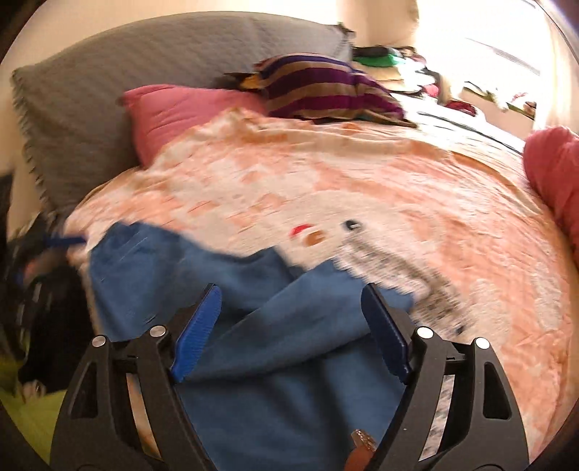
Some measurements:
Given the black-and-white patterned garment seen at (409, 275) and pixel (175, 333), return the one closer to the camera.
Looks like pixel (175, 333).
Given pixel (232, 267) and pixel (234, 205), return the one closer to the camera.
Looks like pixel (232, 267).
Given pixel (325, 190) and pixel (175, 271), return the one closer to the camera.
Looks like pixel (175, 271).
